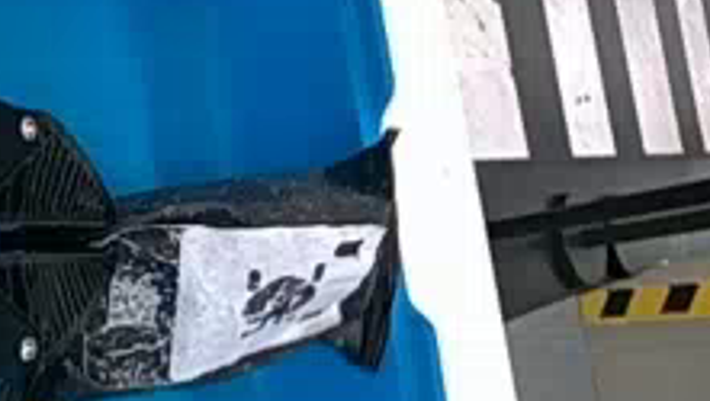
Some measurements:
In this image, which is closer: the spot at pixel (557, 354) or the spot at pixel (155, 133)? -> Should be the spot at pixel (155, 133).
What is the Euclidean distance between the spot at pixel (676, 367) and the spot at pixel (701, 399) in metres? -> About 0.11 m.
If I drew a straight line from the spot at pixel (621, 46) to the spot at pixel (612, 56), how long would it be in metres? -> I'd say 0.15 m.
Please determine how far apart the spot at pixel (557, 354) and the spot at pixel (220, 91) are. Answer in metres. -> That's roughly 1.95 m.
